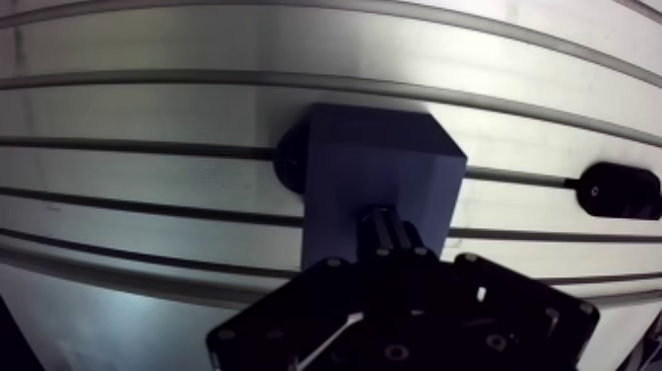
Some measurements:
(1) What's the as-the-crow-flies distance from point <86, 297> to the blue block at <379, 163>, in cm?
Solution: roughly 30.3 cm
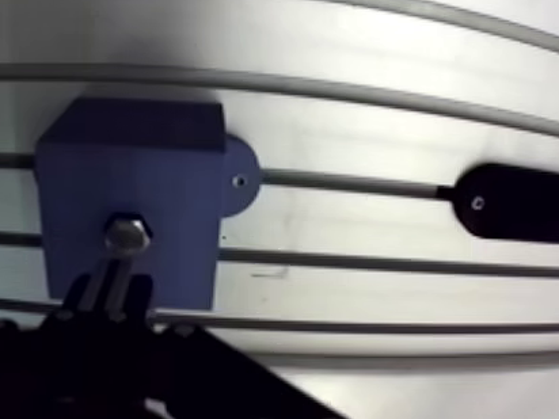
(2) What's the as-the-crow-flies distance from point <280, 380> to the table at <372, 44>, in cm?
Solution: roughly 18.9 cm
